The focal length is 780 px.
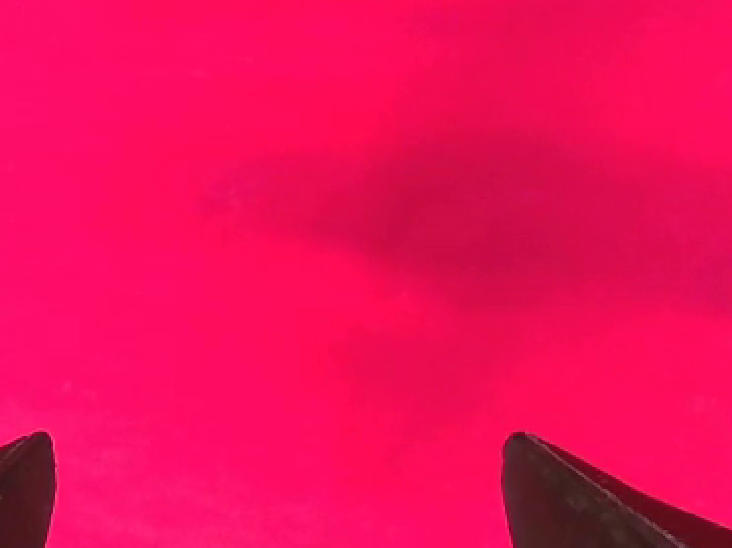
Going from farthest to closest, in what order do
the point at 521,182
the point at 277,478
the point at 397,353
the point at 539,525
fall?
the point at 277,478 > the point at 397,353 > the point at 521,182 > the point at 539,525

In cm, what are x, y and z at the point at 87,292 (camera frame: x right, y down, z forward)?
(-8.0, 0.5, 21.7)

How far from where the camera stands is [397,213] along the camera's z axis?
194 mm

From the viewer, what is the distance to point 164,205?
0.203 meters

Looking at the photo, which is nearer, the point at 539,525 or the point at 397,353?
the point at 539,525

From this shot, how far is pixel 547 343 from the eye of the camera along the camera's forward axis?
20.1 centimetres

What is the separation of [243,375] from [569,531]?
0.404 feet

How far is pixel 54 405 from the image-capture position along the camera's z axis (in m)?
0.235

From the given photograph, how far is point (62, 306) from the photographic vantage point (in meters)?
0.220

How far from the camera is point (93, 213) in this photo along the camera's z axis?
0.207m

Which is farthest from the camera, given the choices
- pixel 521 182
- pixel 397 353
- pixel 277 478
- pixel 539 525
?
pixel 277 478

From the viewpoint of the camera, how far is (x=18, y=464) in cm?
12.1

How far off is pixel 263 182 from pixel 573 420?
4.02 inches

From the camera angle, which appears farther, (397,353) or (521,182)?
(397,353)

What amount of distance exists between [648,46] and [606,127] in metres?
0.018

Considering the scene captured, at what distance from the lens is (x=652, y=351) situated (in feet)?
0.649

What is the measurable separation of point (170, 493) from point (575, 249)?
0.145m

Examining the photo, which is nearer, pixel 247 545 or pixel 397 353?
pixel 397 353

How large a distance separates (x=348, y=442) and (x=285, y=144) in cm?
8.7

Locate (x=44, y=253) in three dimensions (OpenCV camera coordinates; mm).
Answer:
(-91, -6, 214)

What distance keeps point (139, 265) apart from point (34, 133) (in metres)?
0.044

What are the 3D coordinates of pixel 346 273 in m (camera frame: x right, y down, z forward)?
(-0.005, 0.000, 0.203)

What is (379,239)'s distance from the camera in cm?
19.8
